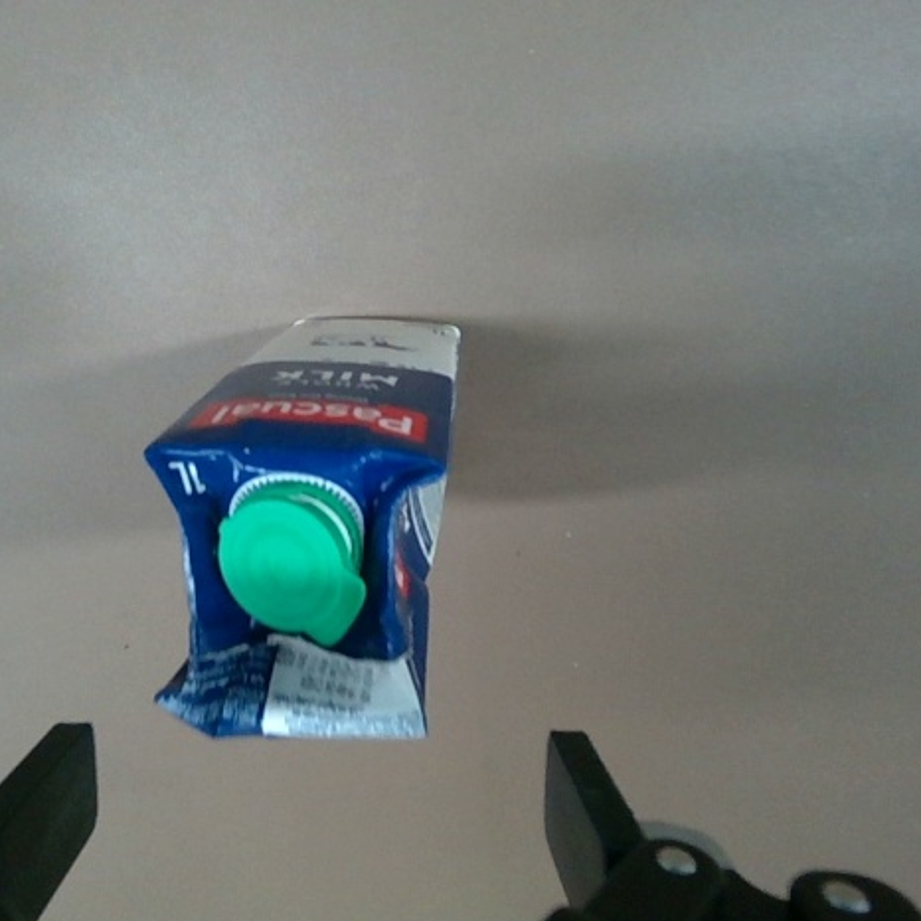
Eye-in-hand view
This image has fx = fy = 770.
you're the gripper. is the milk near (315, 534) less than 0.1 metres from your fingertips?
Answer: yes
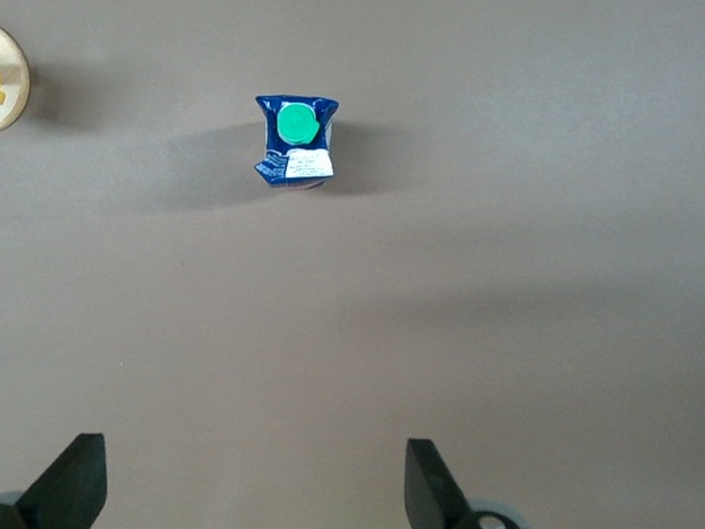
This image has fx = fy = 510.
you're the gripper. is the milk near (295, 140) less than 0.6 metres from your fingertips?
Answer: yes
